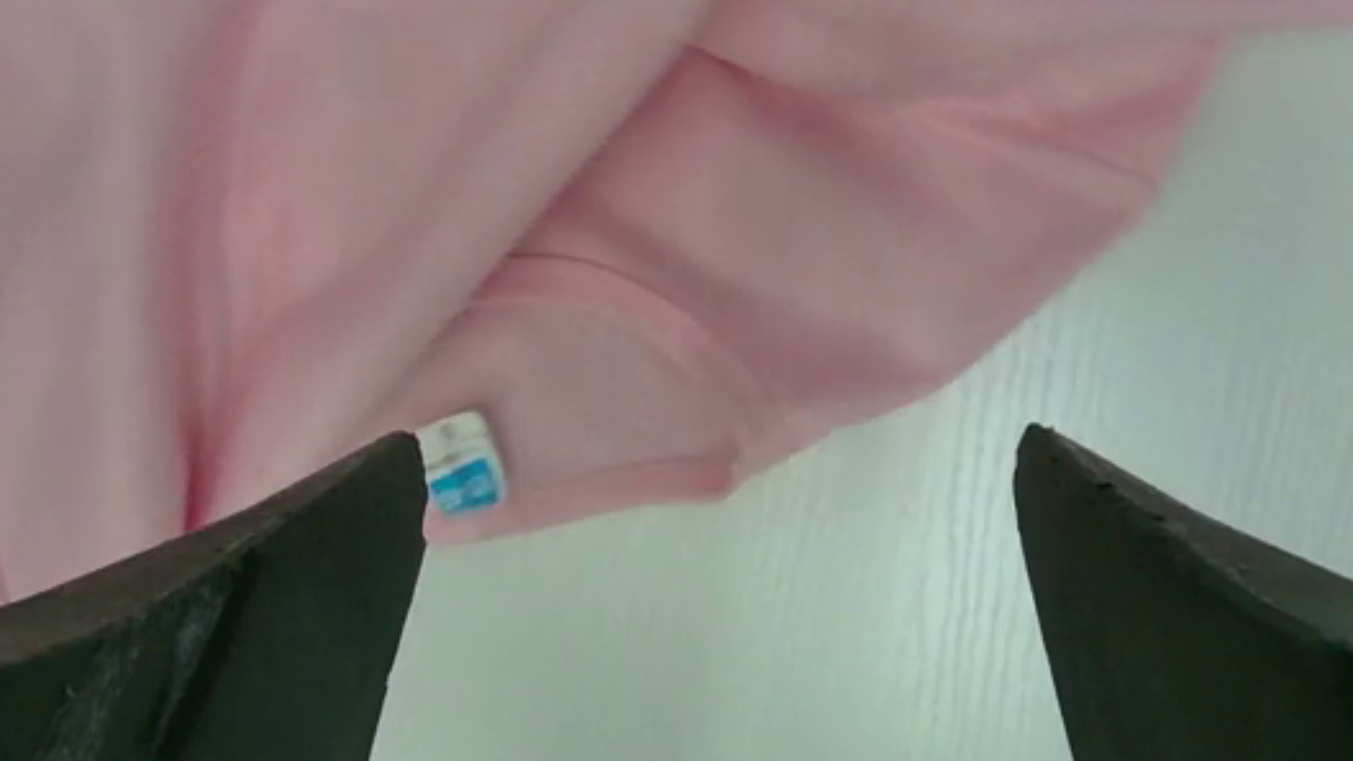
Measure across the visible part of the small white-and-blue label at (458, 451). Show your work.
Physical size ≈ 2.9 cm
Edge pixels: (452, 415), (470, 510)
Apparent size = √((470 − 452)² + (510 − 415)²) = 97 px
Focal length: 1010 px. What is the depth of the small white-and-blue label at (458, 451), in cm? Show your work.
Distance = focal length × physical size ÷ apparent size = 1010 × 2.9 ÷ 97 = 30.2 cm
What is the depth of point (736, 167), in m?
0.282
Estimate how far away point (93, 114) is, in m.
0.296
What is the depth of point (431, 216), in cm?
29.1
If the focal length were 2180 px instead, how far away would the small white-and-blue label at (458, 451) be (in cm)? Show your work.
Distance = focal length × physical size ÷ apparent size = 2180 × 2.9 ÷ 97 = 65.2 cm
